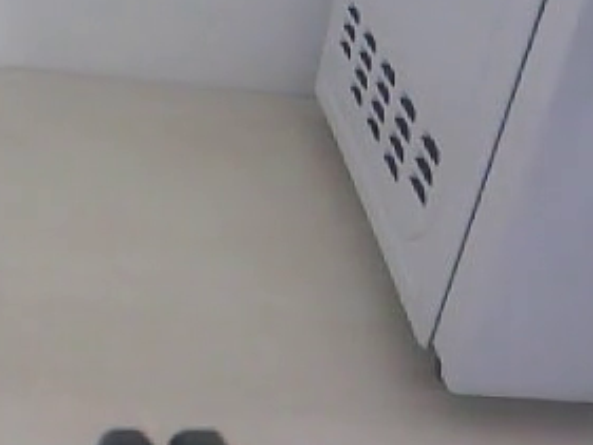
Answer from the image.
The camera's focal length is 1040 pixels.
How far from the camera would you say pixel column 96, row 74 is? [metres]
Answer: 0.670
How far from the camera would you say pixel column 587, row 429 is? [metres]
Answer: 0.444
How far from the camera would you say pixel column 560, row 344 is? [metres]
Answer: 0.415
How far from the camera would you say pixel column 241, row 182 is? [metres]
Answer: 0.585
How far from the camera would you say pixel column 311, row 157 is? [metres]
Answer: 0.627
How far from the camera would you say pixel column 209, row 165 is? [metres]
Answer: 0.597
